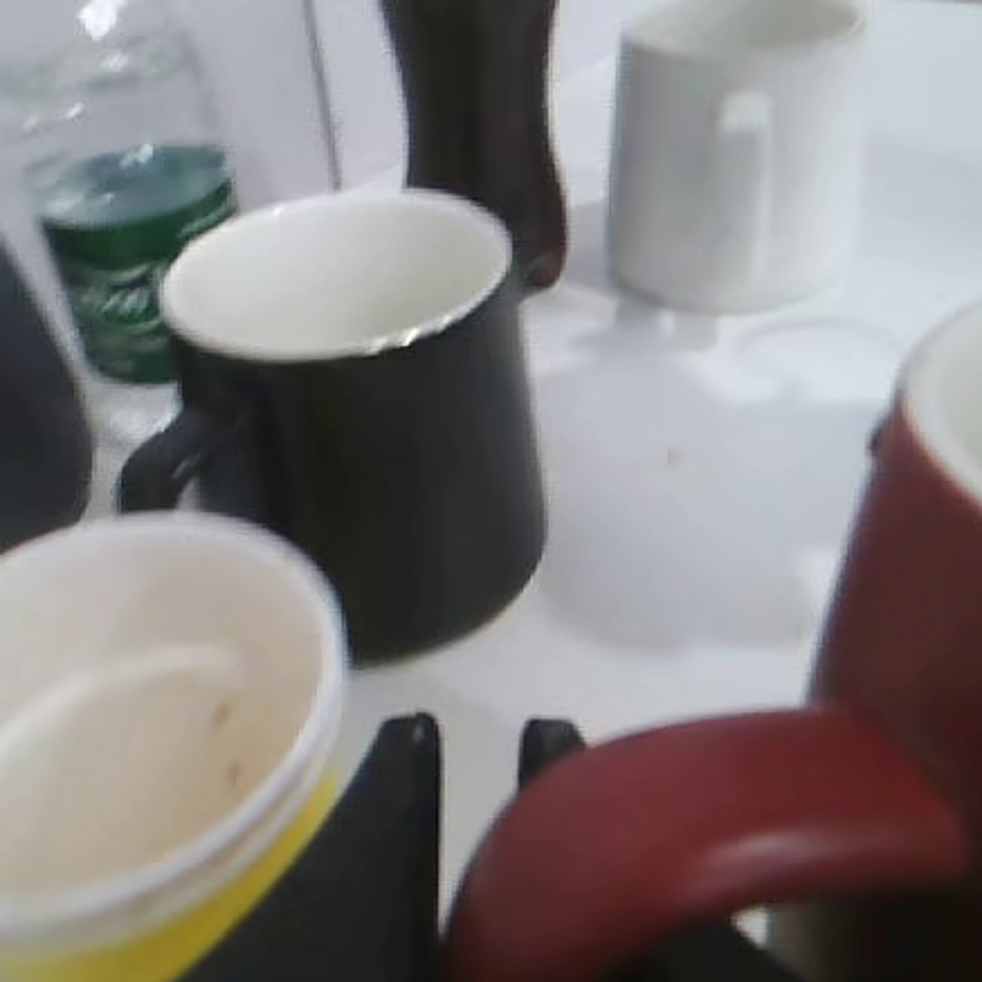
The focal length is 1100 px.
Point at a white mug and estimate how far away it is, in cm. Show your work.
Position in the image: (738, 91)
Edge pixels: (615, 153), (860, 157)
Size in the image = sqrt((860 - 615)^2 + (157 - 153)^2) = 245 px
True size ≈ 7.4 cm
Depth = focal length * true size / size in the image = 1100 * 7.4 / 245 = 33.2 cm
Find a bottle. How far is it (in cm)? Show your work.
Position in the image: (104, 99)
Edge pixels: (42, 229), (229, 172)
Size in the image = sqrt((229 - 42)^2 + (229 - 172)^2) = 195 px
True size ≈ 5.0 cm
Depth = focal length * true size / size in the image = 1100 * 5.0 / 195 = 28.2 cm
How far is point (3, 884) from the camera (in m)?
0.156
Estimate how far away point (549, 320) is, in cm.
37.6
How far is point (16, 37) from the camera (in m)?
0.282
